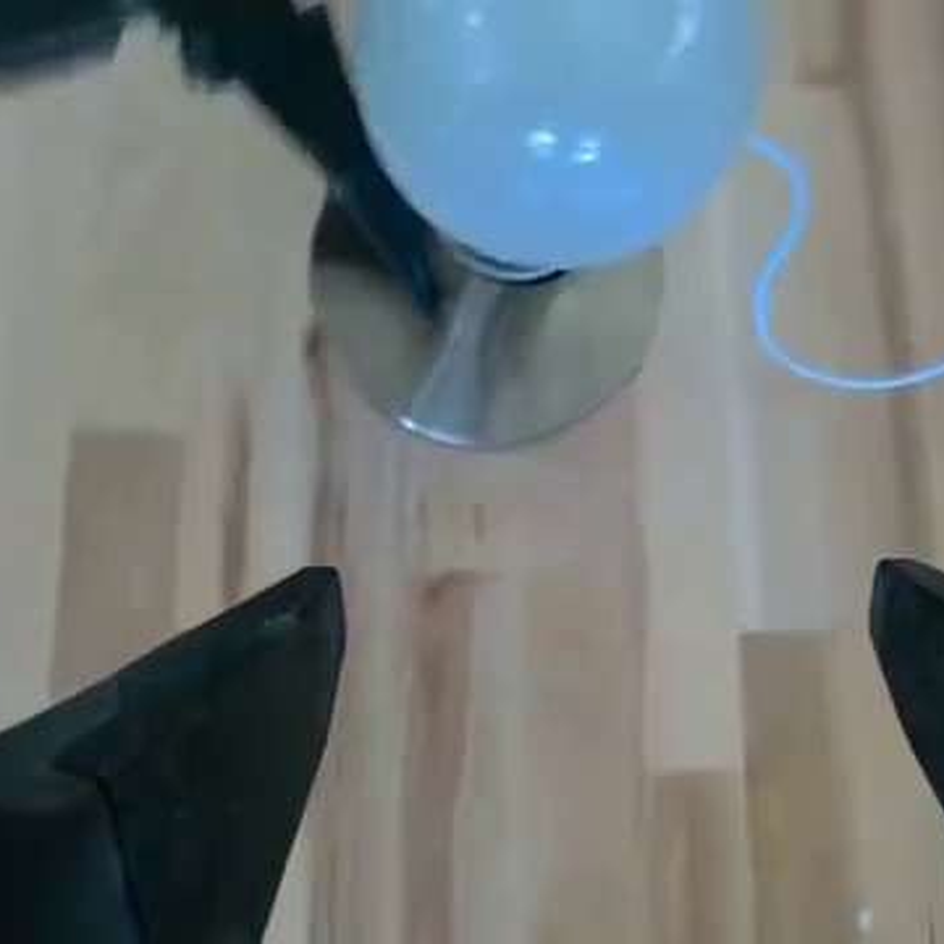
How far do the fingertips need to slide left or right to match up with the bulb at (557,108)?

Seen from the wrist camera, the bulb at (557,108) is offset from the fingertips by 0.8 cm left.

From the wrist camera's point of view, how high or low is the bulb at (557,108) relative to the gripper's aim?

In the gripper frame, the vertical correction needed to align with the bulb at (557,108) is 6.1 cm up.

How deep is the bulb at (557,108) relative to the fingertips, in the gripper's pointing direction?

The approach-axis offset between the TCP and the bulb at (557,108) is 2.2 cm.

